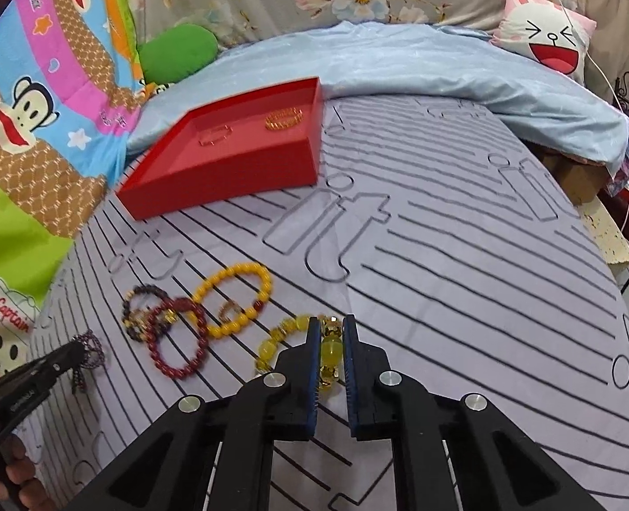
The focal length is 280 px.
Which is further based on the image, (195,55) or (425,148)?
(195,55)

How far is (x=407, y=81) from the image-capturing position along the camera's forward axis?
361 millimetres

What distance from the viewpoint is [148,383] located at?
0.16 metres

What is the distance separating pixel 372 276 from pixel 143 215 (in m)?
0.28

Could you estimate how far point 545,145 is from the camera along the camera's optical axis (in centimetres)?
33.9

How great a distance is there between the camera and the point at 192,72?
2.672ft

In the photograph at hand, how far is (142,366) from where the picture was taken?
0.570 ft

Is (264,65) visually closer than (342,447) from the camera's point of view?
No

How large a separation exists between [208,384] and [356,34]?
41.64 inches

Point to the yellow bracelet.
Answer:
(331, 350)

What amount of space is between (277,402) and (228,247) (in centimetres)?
18.1

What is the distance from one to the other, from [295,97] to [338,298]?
1.180ft

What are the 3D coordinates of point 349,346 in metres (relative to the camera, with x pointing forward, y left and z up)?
(0.090, -0.011, -0.031)

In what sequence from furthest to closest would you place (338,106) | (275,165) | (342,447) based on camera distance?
(338,106), (275,165), (342,447)

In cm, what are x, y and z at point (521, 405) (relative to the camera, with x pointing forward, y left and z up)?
(10.6, -11.6, -8.5)

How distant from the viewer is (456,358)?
0.14 m

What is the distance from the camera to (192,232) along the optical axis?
0.25 m

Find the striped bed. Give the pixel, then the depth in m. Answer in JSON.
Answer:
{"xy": [464, 270], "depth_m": 0.169}

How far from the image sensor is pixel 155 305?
0.21 metres
